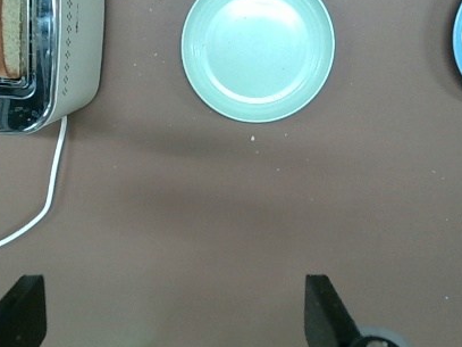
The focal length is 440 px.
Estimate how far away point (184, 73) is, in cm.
60.8
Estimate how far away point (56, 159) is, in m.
0.64
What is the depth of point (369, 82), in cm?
59.7
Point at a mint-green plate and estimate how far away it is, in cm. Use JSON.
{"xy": [258, 41], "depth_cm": 58.7}
